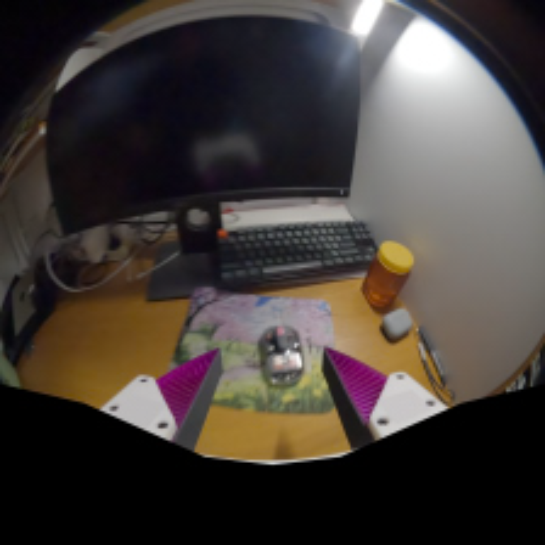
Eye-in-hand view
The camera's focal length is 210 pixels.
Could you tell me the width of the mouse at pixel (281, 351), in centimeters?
Looks like 6 centimeters.
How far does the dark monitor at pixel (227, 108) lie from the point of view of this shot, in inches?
It's 9 inches away.
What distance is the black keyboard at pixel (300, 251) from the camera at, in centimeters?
Roughly 42 centimeters from the viewpoint.
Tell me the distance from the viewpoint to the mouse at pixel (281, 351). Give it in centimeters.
Around 29 centimeters.
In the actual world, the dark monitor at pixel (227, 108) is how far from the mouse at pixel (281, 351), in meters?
Close to 0.35 meters.
